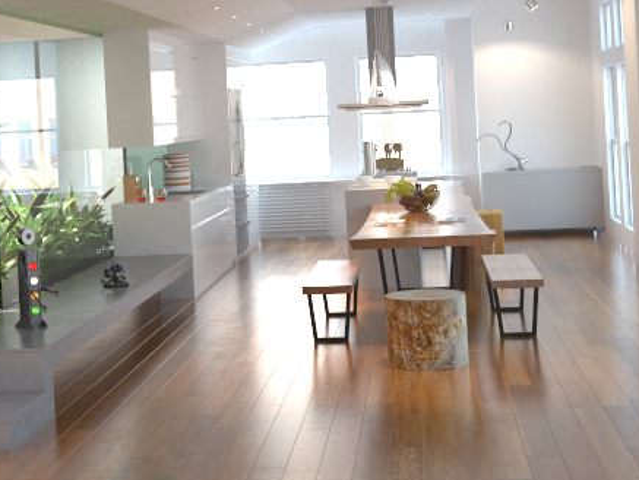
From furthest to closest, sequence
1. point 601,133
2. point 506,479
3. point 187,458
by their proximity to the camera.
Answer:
point 601,133 → point 187,458 → point 506,479

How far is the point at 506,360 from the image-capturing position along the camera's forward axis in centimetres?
771

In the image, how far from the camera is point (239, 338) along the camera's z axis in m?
8.82

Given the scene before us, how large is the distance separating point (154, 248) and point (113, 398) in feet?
12.8

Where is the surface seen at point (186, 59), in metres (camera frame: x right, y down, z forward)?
(-1.29, -1.75, 12.47)

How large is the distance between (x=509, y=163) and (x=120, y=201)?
5.51m

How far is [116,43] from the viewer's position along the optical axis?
1074 centimetres

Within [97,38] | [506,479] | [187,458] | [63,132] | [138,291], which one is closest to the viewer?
[506,479]

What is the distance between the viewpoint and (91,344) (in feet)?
28.3

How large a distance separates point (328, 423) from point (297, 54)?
987 centimetres

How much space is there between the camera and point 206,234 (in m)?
11.6

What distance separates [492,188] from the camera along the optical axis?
14.7 meters

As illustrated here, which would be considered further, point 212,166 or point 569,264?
point 212,166

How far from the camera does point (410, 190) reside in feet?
32.6

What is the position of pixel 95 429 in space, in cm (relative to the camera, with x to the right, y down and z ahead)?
(-110, 92, 640)

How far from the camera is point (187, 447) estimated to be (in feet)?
19.7

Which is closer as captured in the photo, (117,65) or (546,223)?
(117,65)

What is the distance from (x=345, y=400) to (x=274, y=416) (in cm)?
47

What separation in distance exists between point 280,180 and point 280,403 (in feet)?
30.4

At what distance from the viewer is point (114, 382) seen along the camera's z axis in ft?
24.6

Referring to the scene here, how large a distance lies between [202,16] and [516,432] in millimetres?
5523

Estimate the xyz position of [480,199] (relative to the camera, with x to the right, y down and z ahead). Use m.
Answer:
(1.89, -0.49, 15.54)

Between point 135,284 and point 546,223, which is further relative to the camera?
point 546,223
